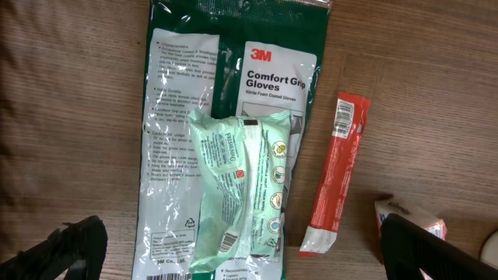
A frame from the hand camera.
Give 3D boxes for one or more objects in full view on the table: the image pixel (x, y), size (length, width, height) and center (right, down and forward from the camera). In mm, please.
1. red stick packet: [350, 120]; [149, 30, 17]; [77, 33, 226] mm

